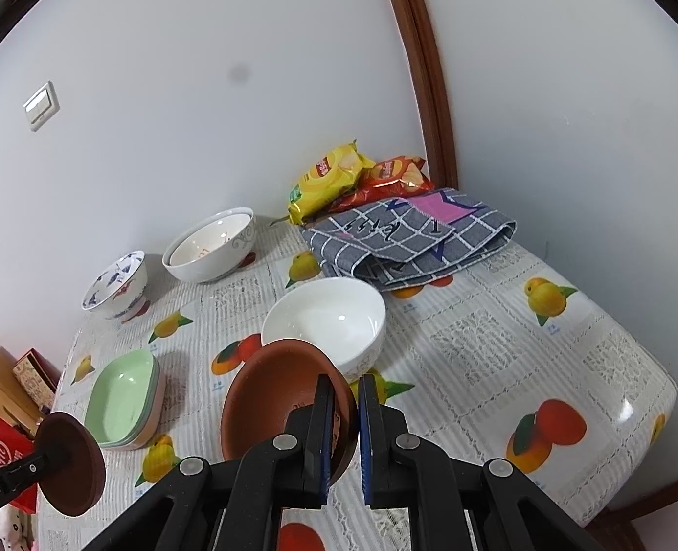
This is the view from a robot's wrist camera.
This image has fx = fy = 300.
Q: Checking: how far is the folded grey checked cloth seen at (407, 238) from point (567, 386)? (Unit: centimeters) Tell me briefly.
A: roughly 28.3 cm
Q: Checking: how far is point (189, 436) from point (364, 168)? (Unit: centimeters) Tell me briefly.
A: roughly 47.6 cm
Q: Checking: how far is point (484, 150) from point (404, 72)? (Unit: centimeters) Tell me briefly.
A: roughly 25.7 cm
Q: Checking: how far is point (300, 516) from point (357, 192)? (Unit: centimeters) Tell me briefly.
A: roughly 50.4 cm
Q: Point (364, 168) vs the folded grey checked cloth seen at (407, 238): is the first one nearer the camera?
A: no
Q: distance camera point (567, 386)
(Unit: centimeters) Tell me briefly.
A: Maybe 21.0 cm.
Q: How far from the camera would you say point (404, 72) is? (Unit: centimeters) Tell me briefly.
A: About 57.1 cm.
